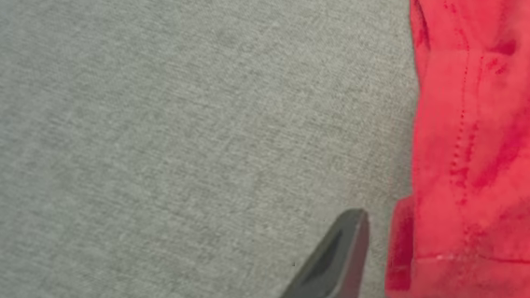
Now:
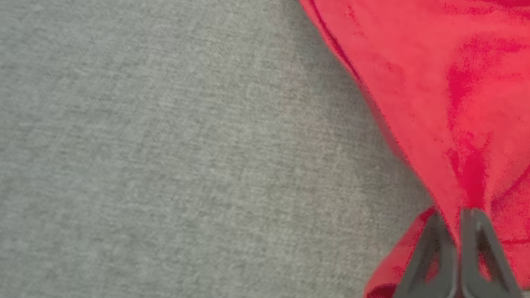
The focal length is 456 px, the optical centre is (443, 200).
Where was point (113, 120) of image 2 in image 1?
[341, 136]
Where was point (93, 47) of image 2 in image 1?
[322, 68]
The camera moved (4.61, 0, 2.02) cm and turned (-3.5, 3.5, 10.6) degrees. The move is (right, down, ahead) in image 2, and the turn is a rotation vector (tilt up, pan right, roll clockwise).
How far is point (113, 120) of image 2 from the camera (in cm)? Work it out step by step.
In image 1: (341, 136)
Lens distortion: too large to triangulate
Depth ≈ 12.4 cm
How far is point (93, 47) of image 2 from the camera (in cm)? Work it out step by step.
In image 1: (322, 68)
Lens distortion: too large to triangulate
Depth ≈ 13.6 cm
